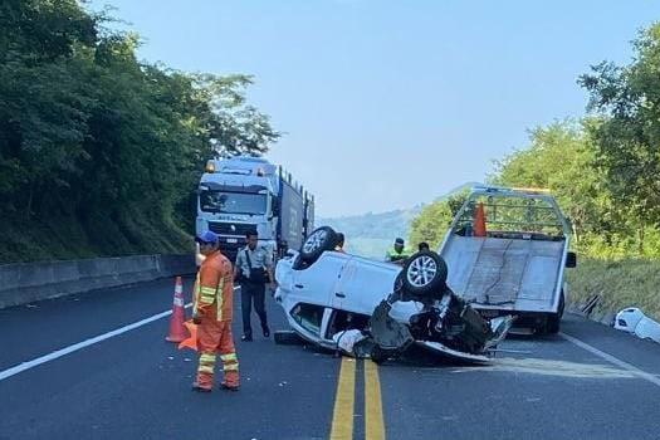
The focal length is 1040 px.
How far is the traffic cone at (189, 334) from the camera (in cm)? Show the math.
Opposite edges: (191, 320), (189, 349)
Actual size ≈ 29.9 cm
Size in the image = √((191 − 189)² + (349 − 320)²) = 29 px
Depth = focal length × actual size / size in the image = 1040 × 29.9 / 29 = 1072.3 cm
